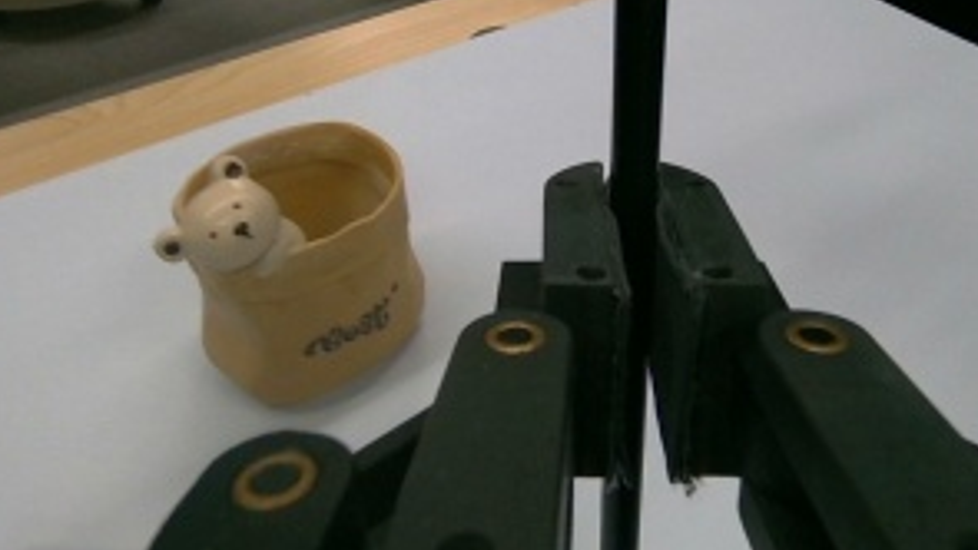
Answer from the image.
The tan cloth pot at (x=316, y=289) is the target; the vertical direction the thin black brush handle at (x=638, y=34) needs to travel in the image is down.
toward the thin black brush handle at (x=638, y=34), the camera-relative depth direction for the tan cloth pot at (x=316, y=289): closer
Which way the thin black brush handle at (x=638, y=34) moves to reach the tan cloth pot at (x=316, y=289), left or right in the image: left.
